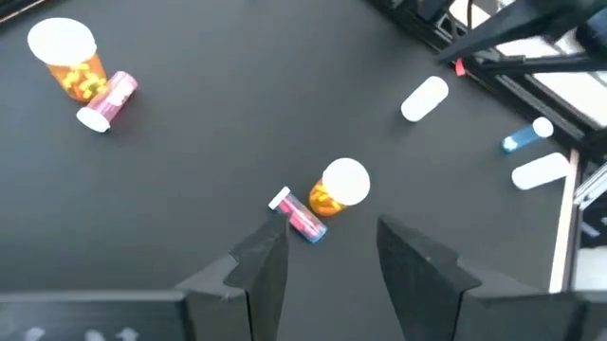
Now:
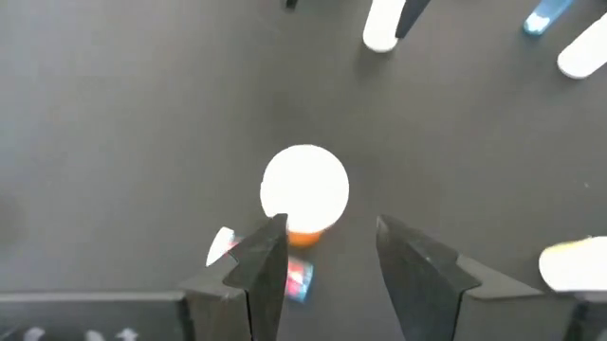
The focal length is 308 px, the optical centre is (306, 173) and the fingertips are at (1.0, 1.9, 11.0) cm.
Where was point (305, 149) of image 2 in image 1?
[352, 161]
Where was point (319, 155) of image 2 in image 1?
[358, 167]
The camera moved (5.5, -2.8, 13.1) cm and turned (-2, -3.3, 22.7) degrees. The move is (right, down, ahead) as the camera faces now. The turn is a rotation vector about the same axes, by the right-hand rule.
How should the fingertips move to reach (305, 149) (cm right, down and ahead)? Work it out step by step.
In image 1: (352, 161)
Lens distortion: small
With the camera's turn undone = (352, 161) rotated by (2, 3.3, -22.7) degrees = (360, 130)
Disparity in x = 360 - 305 = 55 px
Pixels from centre = 360 - 306 = 54 px
Depth = (focal length * move right - pixels from centre * move ahead) / disparity = (308 * 5.5 - 54 * 13.1) / 55 = (1694 - 707.4) / 55 = 986.6 / 55 = 17.9 cm
Right of the camera = (x - centre x) * depth / focal length = (305 - 306) * 17.9 / 308 = -0.1 cm
Down from the camera = (y - centre y) * depth / focal length = (149 - 173) * 17.9 / 308 = -1.4 cm
Offset = (right, down, depth) - fingertips = (-0.1, -1.4, 17.9) - (1.0, 1.9, 11.0) = (-1.1, -3.3, 6.9) cm
Between the fingers? no
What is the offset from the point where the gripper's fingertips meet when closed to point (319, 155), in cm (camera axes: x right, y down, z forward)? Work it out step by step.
In image 1: (358, 167)
Lens distortion: small
With the camera's turn undone = (358, 167) rotated by (2, 3.3, -22.7) degrees = (368, 133)
Disparity in x = 368 - 319 = 49 px
Pixels from centre = 368 - 306 = 62 px
Depth = (focal length * move right - pixels from centre * move ahead) / disparity = (308 * 5.5 - 62 * 13.1) / 49 = (1694 - 812.2) / 49 = 881.8 / 49 = 18.0 cm
Right of the camera = (x - centre x) * depth / focal length = (319 - 306) * 18.0 / 308 = 0.8 cm
Down from the camera = (y - centre y) * depth / focal length = (155 - 173) * 18.0 / 308 = -1.1 cm
Offset = (right, down, depth) - fingertips = (0.8, -1.1, 18.0) - (1.0, 1.9, 11.0) = (-0.2, -3.0, 7.0) cm
Between the fingers? no
